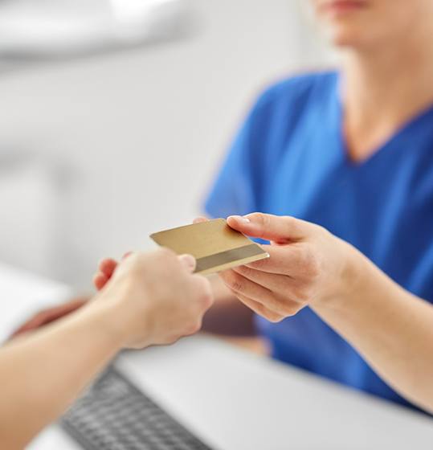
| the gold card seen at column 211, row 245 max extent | 8 cm. |
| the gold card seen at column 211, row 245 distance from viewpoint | 69 cm. |
